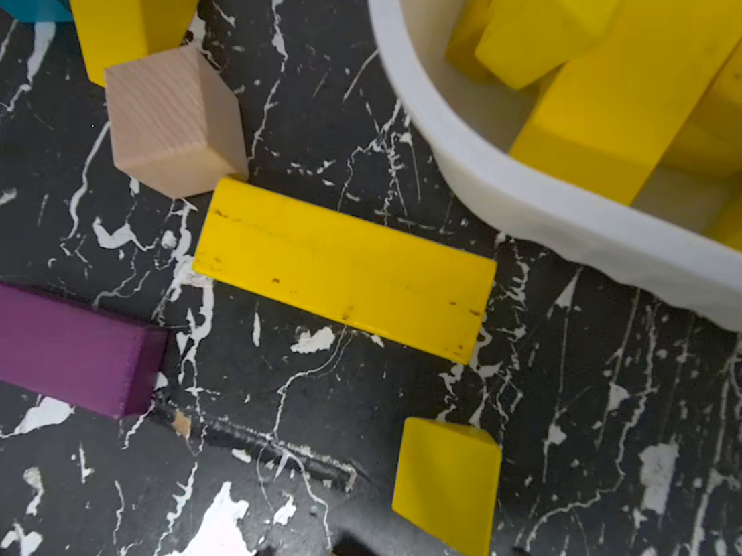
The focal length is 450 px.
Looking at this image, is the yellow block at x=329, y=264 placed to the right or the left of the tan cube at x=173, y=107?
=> Right
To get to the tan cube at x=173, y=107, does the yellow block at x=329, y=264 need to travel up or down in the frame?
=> Up
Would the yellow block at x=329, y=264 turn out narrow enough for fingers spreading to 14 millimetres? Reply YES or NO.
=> NO
